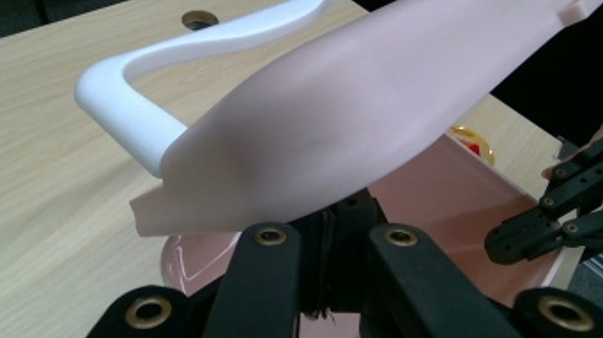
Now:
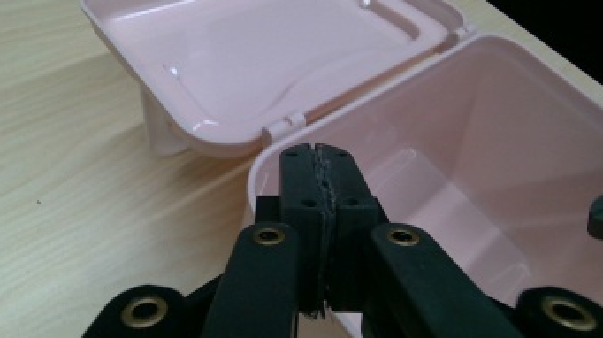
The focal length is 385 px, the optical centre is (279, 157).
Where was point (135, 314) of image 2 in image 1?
on the gripper
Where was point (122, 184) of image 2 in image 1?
[77, 253]
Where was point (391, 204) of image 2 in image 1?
hidden
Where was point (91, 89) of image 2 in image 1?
[44, 164]
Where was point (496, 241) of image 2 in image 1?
hidden
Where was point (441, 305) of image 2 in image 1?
on the gripper
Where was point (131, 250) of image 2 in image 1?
[87, 314]
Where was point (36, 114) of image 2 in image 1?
out of view
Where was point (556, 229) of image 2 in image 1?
[462, 254]
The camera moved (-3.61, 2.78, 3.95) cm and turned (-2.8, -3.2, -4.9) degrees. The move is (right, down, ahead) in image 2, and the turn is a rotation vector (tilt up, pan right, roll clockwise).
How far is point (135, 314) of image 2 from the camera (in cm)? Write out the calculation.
In image 1: it moves with the camera, so can't triangulate
Depth by eye ≈ 5.9 cm
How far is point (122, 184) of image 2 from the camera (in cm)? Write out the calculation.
In image 1: (77, 253)
Lens distortion: small
Without the rotation = (77, 253) rotated by (2.8, 3.2, 4.9) degrees = (99, 215)
Shift in y = 215 − 184 = 31 px
Pixels from centre = 215 − 157 = 58 px
Depth = (focal length × move down − pixels from centre × move ahead) ÷ shift = (385 × 2.78 − 58 × 3.95) ÷ 31 = (1070.3 − 229.1) ÷ 31 = 841.2 ÷ 31 = 27.1 cm
